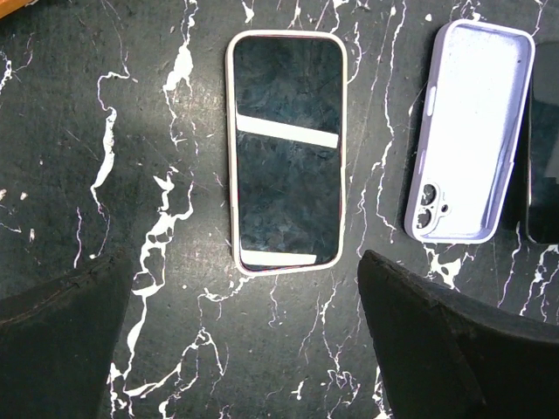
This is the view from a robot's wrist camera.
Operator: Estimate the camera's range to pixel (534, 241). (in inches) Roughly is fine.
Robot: Around 12 in
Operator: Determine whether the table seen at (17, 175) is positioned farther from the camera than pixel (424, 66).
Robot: No
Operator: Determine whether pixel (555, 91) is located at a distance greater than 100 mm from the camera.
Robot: Yes
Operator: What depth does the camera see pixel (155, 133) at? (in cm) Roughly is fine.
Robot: Around 22 cm
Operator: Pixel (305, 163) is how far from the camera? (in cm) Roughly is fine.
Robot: Around 24 cm
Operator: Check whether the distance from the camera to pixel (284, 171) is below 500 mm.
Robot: Yes
